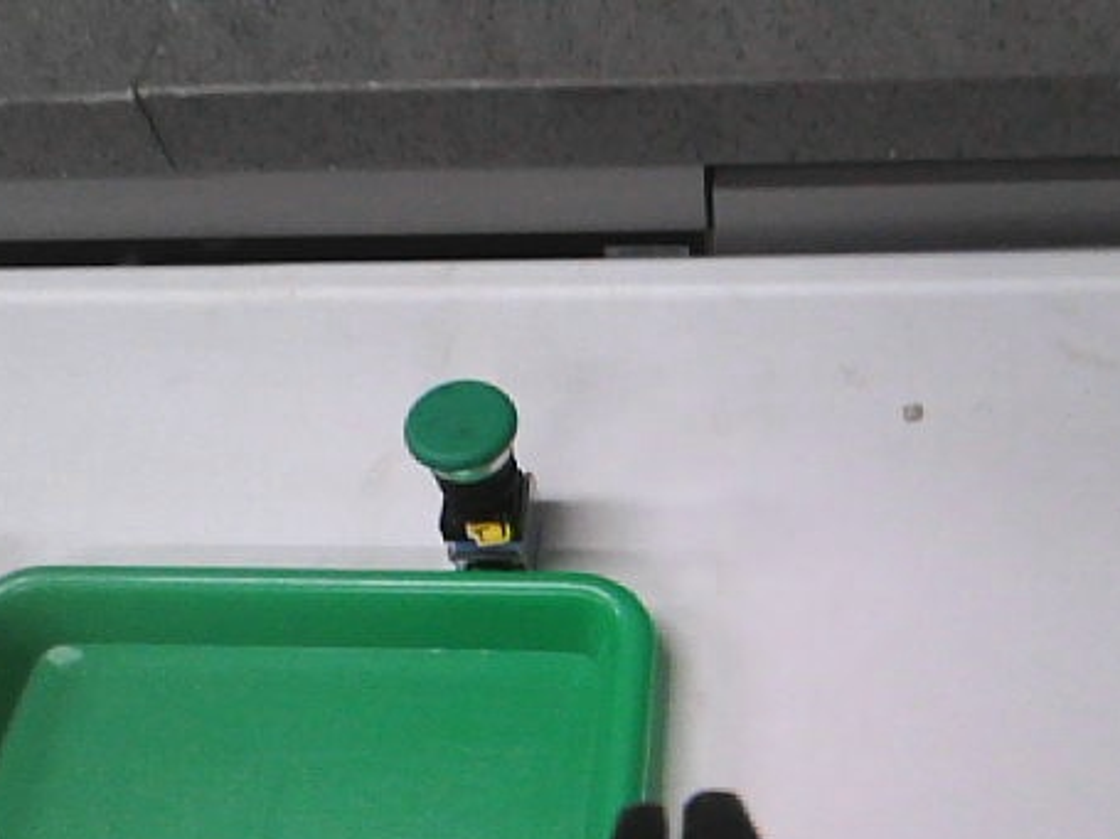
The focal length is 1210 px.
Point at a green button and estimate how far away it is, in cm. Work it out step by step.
Position in the image: (461, 429)
Edges: (425, 463), (500, 389)
Apparent span = √((500 - 425)² + (463 - 389)²) = 105 px
True span ≈ 3.7 cm
Depth = focal length · true span / apparent span = 1210 · 3.7 / 105 = 42.6 cm
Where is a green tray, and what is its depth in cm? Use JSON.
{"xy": [242, 837], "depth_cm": 40.7}
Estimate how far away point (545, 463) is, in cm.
48.7
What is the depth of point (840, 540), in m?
0.460
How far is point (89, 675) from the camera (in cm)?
44.4
